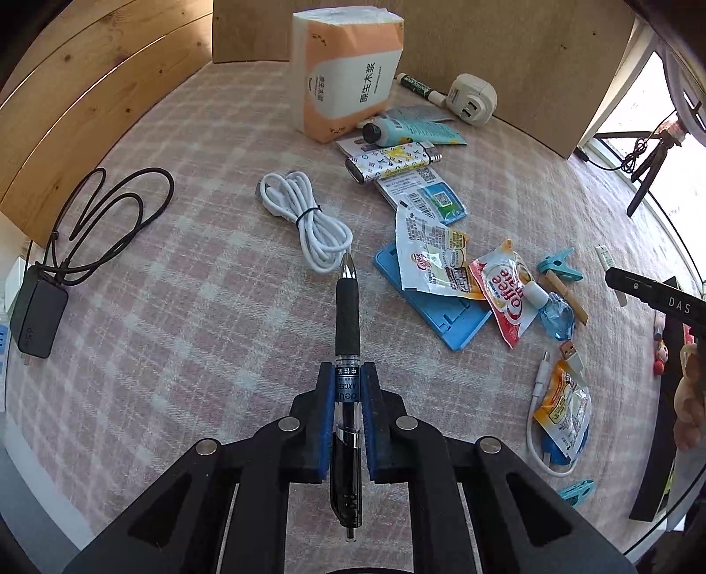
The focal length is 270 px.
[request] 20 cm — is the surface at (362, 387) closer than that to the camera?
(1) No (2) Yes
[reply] (2)
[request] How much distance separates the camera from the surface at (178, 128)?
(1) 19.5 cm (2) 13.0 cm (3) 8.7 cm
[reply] (1)
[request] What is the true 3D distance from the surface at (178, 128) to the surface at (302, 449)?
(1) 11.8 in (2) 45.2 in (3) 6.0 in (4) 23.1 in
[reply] (1)
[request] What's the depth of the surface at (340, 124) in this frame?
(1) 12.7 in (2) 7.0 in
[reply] (2)
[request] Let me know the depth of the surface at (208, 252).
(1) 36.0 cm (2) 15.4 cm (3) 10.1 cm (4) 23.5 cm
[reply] (2)
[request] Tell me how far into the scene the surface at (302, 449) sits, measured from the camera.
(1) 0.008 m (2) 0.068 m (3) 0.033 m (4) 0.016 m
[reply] (2)
